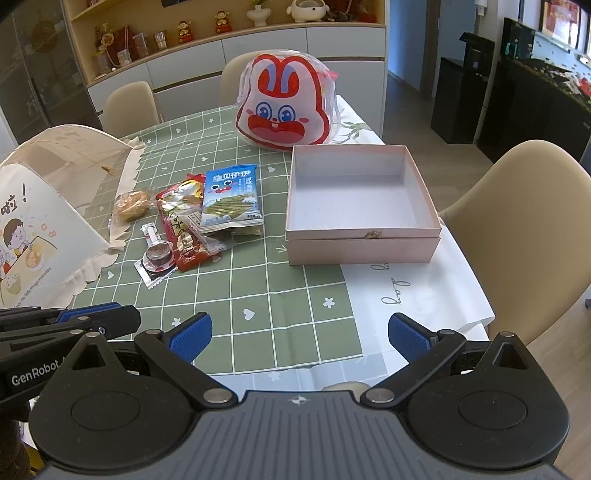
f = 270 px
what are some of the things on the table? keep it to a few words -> snack packets, a box, a cartoon-face bag, a mesh food cover
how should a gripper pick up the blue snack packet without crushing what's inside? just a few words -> pinch an edge seam gently
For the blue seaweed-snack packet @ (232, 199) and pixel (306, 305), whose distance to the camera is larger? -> the blue seaweed-snack packet @ (232, 199)
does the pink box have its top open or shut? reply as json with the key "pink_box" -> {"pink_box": "open"}
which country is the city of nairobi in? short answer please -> kenya
